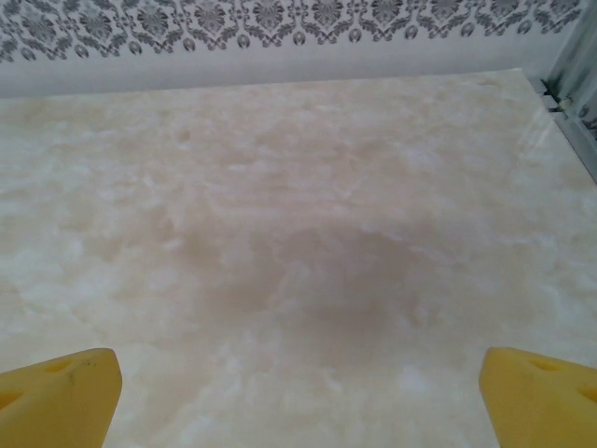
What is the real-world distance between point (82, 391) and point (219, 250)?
0.213 metres

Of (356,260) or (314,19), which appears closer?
(356,260)

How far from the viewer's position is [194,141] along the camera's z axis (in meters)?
0.366

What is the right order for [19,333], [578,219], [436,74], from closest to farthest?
[19,333] → [578,219] → [436,74]

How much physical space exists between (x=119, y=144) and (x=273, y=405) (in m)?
0.294

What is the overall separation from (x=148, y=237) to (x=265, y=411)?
0.545ft

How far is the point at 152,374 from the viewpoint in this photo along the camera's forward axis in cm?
23.8

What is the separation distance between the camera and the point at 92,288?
10.87 inches

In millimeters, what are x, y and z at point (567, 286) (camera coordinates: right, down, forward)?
(193, 42, 260)

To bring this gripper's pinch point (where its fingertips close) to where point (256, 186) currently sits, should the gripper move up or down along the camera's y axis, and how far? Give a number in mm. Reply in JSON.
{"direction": "up", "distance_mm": 73}

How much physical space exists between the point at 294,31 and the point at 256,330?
0.311m

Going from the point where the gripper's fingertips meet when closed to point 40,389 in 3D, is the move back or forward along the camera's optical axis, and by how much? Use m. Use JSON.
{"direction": "back", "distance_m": 0.024}

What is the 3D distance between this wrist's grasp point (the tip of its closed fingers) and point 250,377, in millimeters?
156

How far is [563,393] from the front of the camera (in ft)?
0.220

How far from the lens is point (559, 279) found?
263 millimetres

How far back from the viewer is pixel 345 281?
0.270 m

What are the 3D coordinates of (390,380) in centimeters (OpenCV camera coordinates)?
(5.8, 9.6, 22.9)

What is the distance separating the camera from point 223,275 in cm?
27.7

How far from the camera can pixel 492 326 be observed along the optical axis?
9.69 inches

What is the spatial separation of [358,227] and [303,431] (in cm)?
15.3

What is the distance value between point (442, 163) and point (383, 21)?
0.553 ft

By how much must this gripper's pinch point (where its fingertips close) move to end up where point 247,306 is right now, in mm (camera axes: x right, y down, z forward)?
(-37, 21, 169)

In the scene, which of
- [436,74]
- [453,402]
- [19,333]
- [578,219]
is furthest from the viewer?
[436,74]

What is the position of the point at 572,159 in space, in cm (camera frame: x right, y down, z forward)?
(24.9, -6.3, 33.0)

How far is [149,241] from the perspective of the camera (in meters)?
0.299

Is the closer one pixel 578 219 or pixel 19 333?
pixel 19 333

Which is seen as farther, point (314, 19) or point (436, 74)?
point (436, 74)
